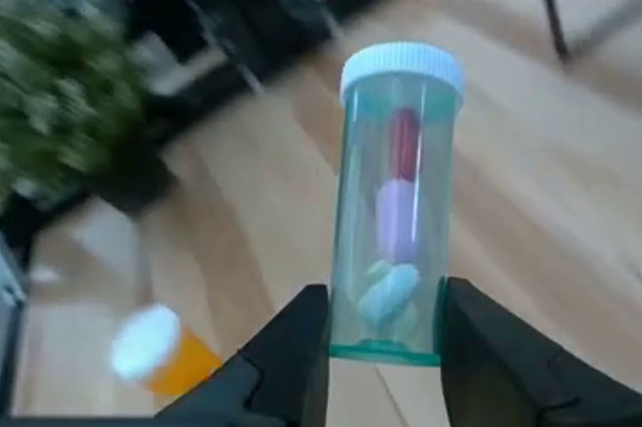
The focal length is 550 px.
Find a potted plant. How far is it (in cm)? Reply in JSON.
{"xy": [41, 105], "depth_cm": 41.9}
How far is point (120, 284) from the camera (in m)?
0.491
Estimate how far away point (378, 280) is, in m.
0.105
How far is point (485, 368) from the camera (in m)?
0.077
